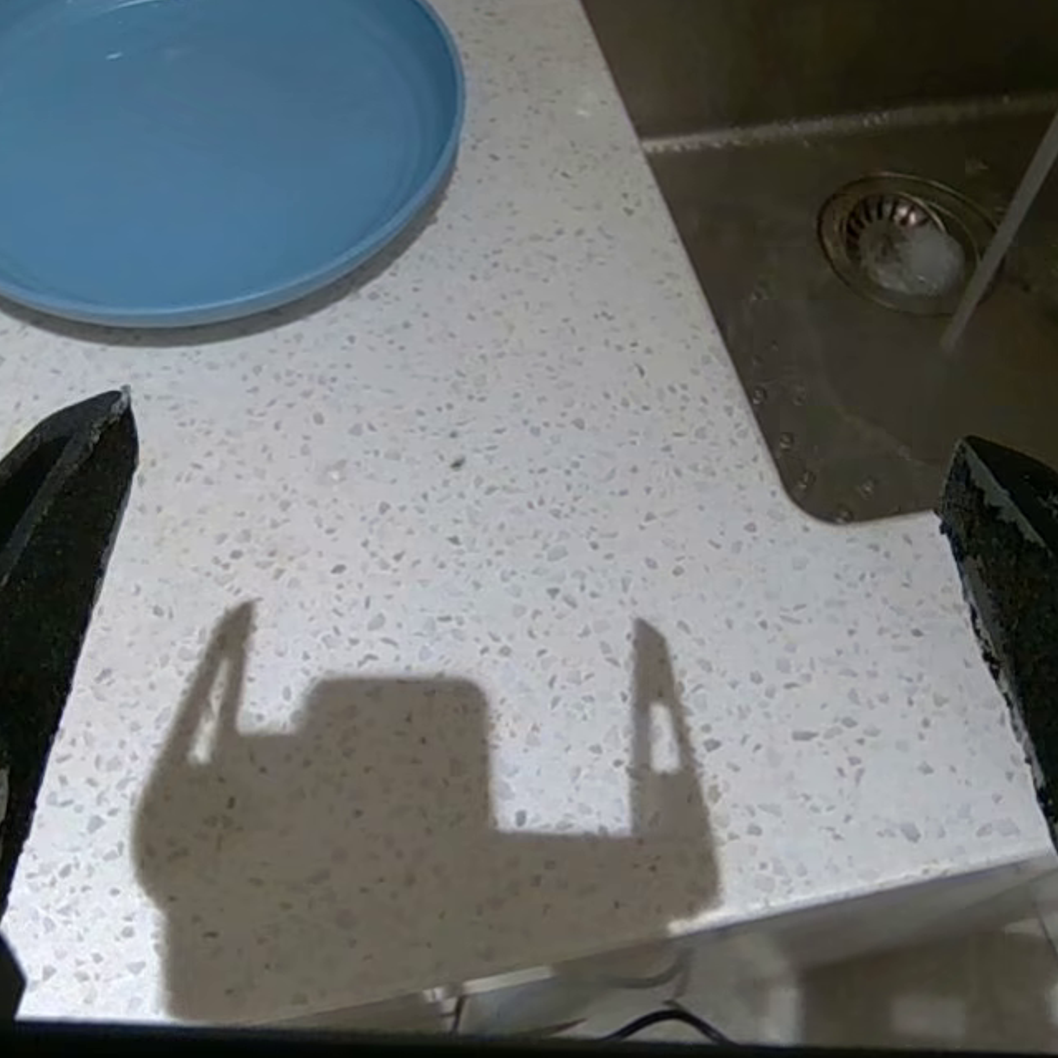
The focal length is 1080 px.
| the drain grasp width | 10 cm |
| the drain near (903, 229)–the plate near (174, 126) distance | 51 cm |
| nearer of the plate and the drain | the plate |
